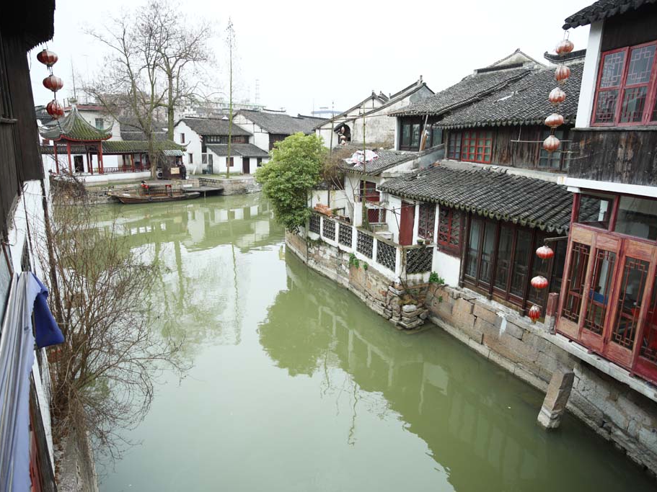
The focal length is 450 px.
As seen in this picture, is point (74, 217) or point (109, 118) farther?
point (109, 118)

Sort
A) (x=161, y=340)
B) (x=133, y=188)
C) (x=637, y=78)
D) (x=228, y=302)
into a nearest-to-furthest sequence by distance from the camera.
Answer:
(x=637, y=78) < (x=161, y=340) < (x=228, y=302) < (x=133, y=188)

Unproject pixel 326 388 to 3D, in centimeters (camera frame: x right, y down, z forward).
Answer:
(-5, 299, 944)

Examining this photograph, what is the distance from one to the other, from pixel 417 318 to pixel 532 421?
394cm

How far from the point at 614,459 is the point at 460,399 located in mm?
2751

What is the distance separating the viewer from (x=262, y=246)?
19.9m

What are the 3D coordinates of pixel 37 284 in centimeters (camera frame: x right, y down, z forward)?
(-267, 35, 411)

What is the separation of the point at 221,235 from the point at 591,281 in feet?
58.0

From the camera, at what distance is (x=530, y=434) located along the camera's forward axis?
25.7 ft

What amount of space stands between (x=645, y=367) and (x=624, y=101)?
11.9 feet

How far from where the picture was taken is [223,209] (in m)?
27.7

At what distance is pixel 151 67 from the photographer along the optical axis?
100 ft

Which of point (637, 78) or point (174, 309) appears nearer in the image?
point (637, 78)

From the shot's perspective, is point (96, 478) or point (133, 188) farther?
point (133, 188)

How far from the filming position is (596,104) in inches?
261

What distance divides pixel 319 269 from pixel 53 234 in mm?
9430

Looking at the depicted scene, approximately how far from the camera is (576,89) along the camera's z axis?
400 inches

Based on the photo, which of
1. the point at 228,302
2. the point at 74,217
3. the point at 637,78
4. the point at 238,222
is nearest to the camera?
the point at 637,78

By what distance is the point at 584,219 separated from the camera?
751cm

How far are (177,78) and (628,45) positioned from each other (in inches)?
1226

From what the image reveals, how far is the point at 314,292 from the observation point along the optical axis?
14576mm

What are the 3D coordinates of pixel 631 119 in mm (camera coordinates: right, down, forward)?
(4140, -1725, 6180)

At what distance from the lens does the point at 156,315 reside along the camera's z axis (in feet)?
40.2
